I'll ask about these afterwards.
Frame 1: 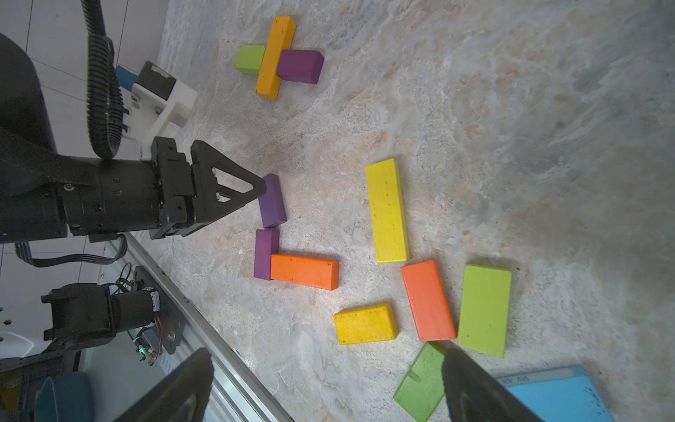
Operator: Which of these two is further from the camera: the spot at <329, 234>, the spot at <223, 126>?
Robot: spot at <223, 126>
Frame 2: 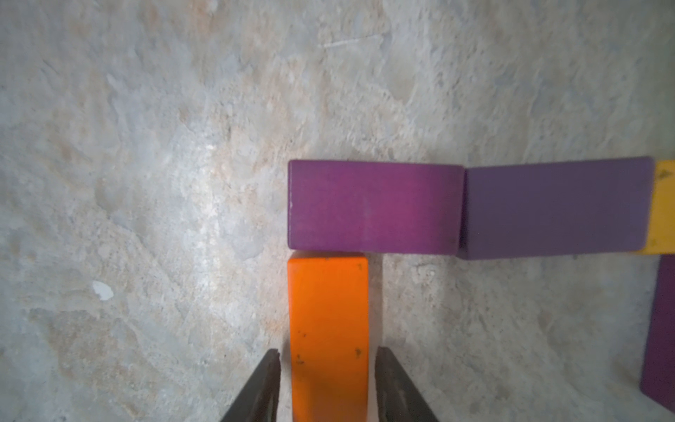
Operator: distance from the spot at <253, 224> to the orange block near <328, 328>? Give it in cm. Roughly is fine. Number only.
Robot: 5
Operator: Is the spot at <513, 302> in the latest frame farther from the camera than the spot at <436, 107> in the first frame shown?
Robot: Nope
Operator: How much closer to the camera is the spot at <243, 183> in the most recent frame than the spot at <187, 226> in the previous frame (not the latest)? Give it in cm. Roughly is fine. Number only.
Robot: 13
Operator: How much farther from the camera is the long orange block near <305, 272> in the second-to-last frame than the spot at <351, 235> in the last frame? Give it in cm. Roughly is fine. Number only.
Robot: 19
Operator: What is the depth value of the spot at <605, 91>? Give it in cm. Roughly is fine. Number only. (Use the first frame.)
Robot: 16
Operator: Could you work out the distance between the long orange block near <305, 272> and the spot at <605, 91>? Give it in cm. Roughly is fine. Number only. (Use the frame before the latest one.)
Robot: 28
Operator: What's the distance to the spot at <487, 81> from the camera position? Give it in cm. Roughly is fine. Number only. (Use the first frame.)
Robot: 20
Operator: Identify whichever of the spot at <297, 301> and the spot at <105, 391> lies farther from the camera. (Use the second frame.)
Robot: spot at <105, 391>
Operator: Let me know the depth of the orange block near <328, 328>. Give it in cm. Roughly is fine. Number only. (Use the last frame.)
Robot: 8
